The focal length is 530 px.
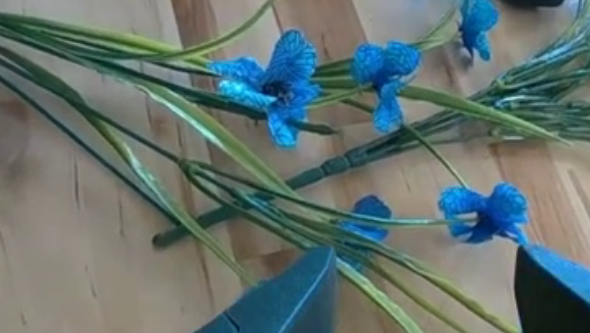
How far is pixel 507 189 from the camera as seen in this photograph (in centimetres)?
19.0

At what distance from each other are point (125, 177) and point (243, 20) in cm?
9.3

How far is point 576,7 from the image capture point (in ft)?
1.059

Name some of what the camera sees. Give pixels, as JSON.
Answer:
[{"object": "blue flowers", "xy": [340, 87]}]

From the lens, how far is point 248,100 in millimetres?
154

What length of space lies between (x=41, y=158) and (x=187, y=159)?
47 millimetres

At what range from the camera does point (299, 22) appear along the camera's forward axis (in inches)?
10.12

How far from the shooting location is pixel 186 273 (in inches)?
7.50

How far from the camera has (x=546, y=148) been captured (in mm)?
262

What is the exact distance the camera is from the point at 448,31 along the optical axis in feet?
0.925

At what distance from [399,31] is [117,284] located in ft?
0.586

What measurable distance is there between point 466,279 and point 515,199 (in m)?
0.046

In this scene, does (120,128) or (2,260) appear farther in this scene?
(120,128)

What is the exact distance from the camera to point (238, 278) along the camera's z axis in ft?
0.637

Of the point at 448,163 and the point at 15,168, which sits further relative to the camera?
the point at 448,163

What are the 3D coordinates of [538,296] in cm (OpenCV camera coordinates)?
(4.3, 2.3, 8.7)

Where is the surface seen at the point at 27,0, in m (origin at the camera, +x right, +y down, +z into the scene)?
(-0.101, -0.064, 0.225)

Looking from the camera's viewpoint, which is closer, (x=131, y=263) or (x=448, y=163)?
(x=131, y=263)
